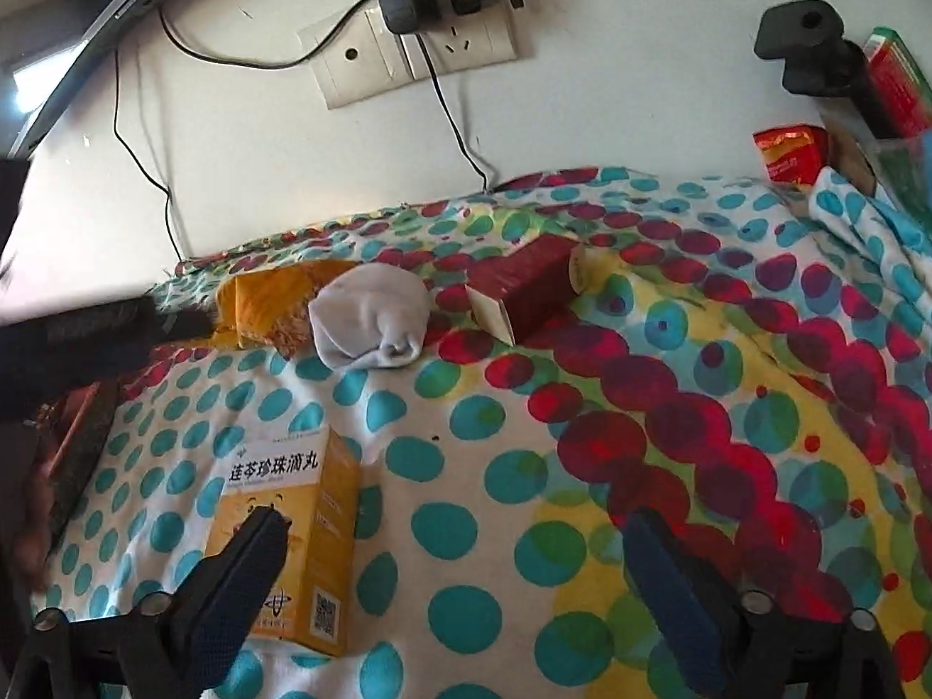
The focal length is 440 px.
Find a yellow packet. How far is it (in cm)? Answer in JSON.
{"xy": [272, 313], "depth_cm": 23.8}
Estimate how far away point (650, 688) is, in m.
0.10
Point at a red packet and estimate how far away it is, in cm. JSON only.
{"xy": [791, 153], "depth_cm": 24.0}
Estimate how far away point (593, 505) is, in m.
0.14
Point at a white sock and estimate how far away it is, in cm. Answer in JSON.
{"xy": [372, 320], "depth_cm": 20.7}
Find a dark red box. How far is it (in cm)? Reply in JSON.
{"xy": [528, 292], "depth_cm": 20.1}
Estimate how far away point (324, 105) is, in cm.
31.6
